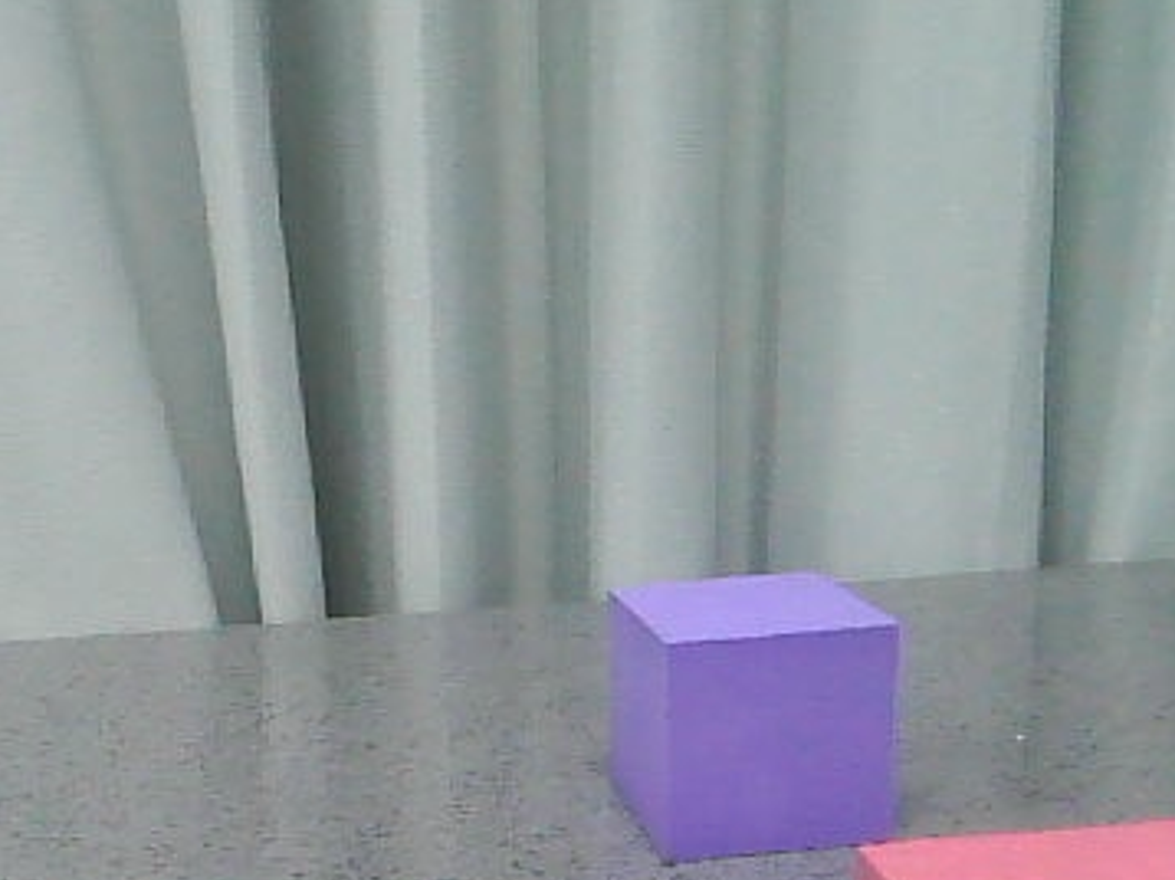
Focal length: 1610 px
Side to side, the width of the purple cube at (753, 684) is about 78 millimeters.
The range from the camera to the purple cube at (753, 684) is 406 millimeters.
